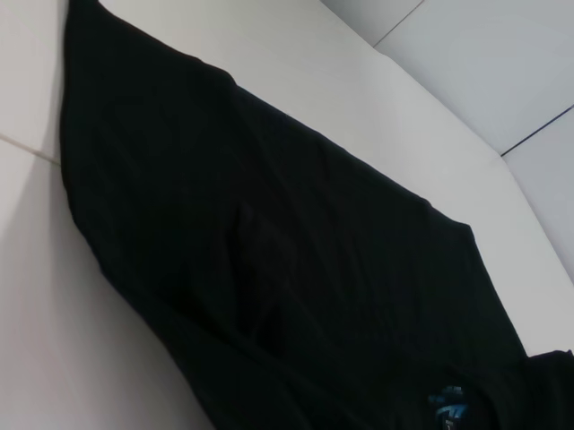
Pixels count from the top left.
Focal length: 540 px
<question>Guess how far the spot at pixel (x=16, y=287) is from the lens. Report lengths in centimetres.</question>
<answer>Depth: 22.8 centimetres.</answer>
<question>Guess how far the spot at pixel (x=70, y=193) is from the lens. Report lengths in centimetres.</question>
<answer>Depth: 27.3 centimetres.</answer>
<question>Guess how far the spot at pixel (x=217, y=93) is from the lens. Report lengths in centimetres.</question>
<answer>Depth: 42.5 centimetres.</answer>
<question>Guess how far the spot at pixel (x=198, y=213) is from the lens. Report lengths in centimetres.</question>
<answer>Depth: 33.1 centimetres.</answer>
